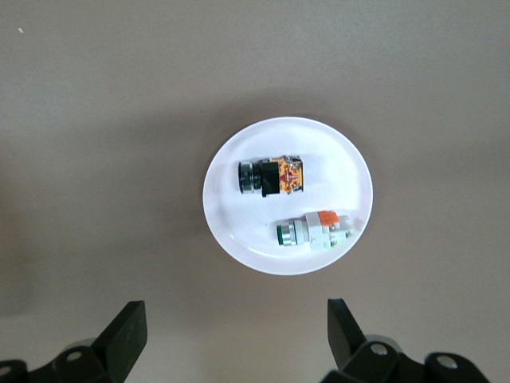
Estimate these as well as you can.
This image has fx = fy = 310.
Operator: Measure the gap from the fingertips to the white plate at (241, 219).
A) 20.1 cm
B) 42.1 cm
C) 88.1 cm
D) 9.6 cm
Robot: A)
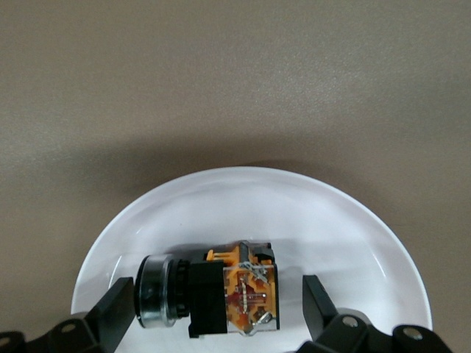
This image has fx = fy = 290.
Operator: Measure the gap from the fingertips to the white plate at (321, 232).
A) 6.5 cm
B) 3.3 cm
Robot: A)
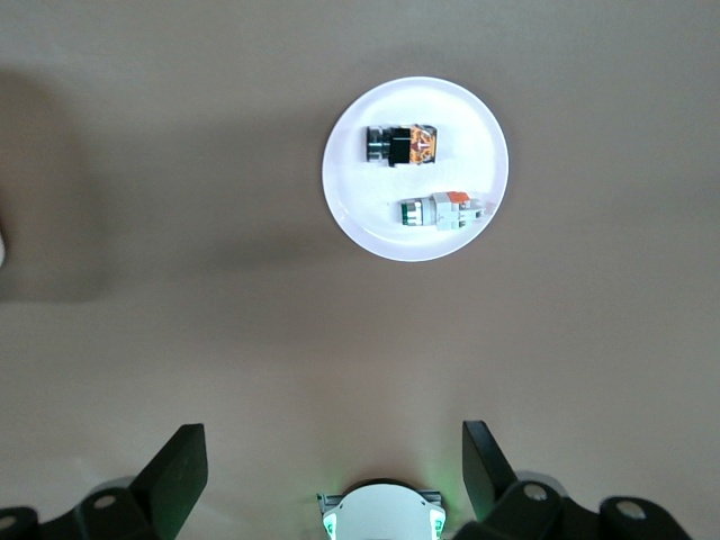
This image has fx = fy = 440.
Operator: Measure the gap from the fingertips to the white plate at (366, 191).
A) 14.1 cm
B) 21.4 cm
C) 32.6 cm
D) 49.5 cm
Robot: C)
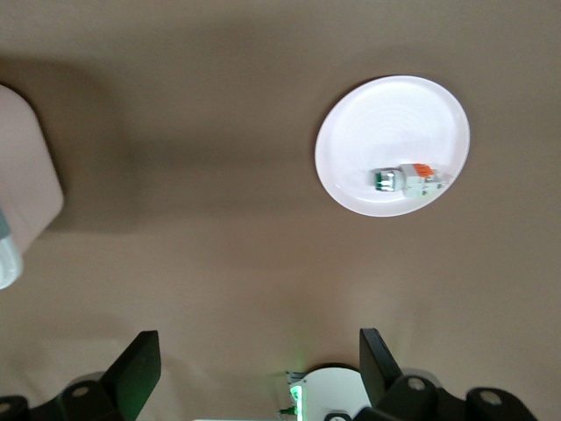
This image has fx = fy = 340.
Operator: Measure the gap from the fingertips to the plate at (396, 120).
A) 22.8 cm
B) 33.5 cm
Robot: B)
